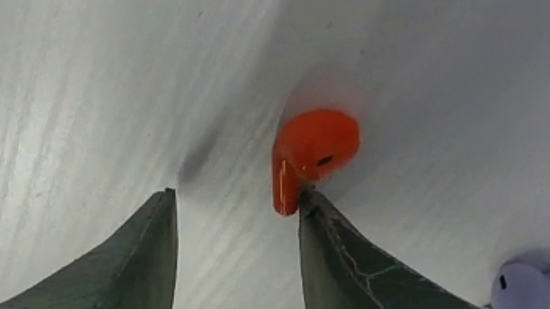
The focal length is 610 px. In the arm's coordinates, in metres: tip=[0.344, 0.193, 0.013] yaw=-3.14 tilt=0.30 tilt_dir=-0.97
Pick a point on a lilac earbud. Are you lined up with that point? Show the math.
Lilac earbud: at (525, 289)
Spot straight below the gripper: (241, 190)
Offset right in the image ≈ 0.071 m
Offset up in the image ≈ -0.014 m
Image right, in the arm's axes = (cos(yaw), sin(yaw)) = (cos(-3.14), sin(-3.14)) = (-1.000, -0.002)
Image up, in the arm's axes = (-sin(yaw), cos(yaw)) = (0.002, -1.000)
Move = offset right × image right + offset up × image up = 0.071 × (-1.000, -0.002) + (-0.014) × (0.002, -1.000) = (-0.071, 0.014) m
New position = tip + move = (0.344, 0.193) + (-0.071, 0.014) = (0.273, 0.207) m
Length of the move = √((-0.071)² + 0.014²) = 0.072 m
Lined up (within 0.02 m)? 0.072 ≥ 0.02, so no
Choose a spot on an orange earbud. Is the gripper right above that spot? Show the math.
Orange earbud: at (317, 143)
Spot straight below the gripper: (241, 190)
Offset right in the image ≈ 0.017 m
Offset up in the image ≈ 0.022 m
Image right, in the arm's axes = (cos(yaw), sin(yaw)) = (cos(-3.14), sin(-3.14)) = (-1.000, -0.002)
Image up, in the arm's axes = (-sin(yaw), cos(yaw)) = (0.002, -1.000)
Move = offset right × image right + offset up × image up = 0.017 × (-1.000, -0.002) + 0.022 × (0.002, -1.000) = (-0.017, -0.022) m
New position = tip + move = (0.344, 0.193) + (-0.017, -0.022) = (0.327, 0.171) m
Length of the move = √((-0.017)² + (-0.022)²) = 0.028 m
Lined up (within 0.02 m)? 0.028 ≥ 0.02, so no
